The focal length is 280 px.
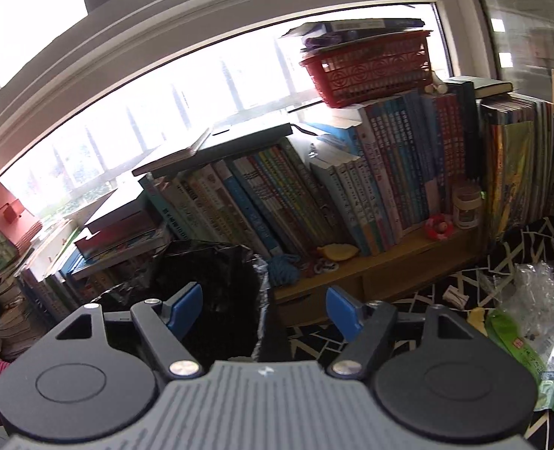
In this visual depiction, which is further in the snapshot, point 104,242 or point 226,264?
point 104,242

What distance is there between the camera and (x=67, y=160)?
51.0cm

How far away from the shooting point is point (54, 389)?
0.039 m

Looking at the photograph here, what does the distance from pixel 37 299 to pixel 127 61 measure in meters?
0.437

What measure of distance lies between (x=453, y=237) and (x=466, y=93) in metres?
0.224

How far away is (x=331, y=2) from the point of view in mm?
356

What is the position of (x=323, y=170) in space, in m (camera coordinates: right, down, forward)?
(0.060, -0.070, 0.354)

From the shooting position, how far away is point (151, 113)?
502 mm

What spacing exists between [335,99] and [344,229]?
19.3 cm

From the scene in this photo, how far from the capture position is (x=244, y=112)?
0.532 meters

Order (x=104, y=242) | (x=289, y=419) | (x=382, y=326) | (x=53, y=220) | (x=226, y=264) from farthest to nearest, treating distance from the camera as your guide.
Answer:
(x=53, y=220) → (x=104, y=242) → (x=226, y=264) → (x=382, y=326) → (x=289, y=419)

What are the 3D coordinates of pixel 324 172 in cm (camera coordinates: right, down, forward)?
(6.2, -6.8, 35.6)

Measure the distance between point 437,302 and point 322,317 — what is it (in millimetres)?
189

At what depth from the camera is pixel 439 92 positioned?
333mm

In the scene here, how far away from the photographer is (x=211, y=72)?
484 millimetres

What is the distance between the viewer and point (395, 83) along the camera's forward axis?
0.330 meters

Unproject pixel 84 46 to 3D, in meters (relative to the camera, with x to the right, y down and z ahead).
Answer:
(-0.313, -0.294, 0.306)

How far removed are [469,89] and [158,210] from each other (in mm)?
481

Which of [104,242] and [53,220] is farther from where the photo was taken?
[53,220]

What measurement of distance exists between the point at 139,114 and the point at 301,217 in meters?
0.397

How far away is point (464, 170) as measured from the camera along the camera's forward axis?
37.5 cm

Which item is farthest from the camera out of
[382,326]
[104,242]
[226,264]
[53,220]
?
[53,220]
